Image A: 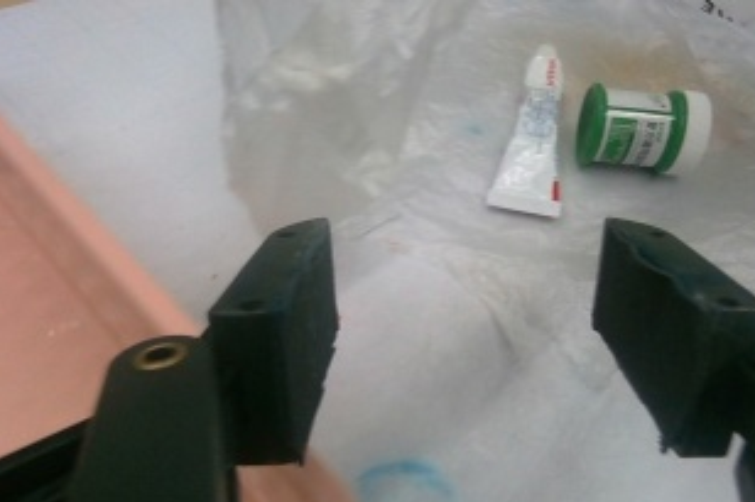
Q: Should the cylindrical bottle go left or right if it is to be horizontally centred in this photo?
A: left
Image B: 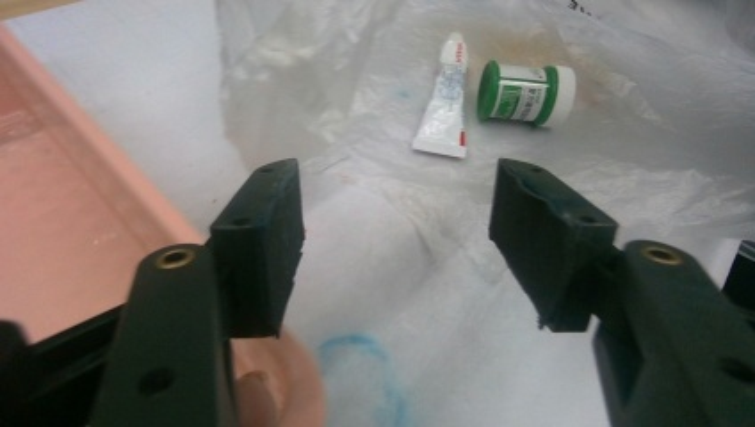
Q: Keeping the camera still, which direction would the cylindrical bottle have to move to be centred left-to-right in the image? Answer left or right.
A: left
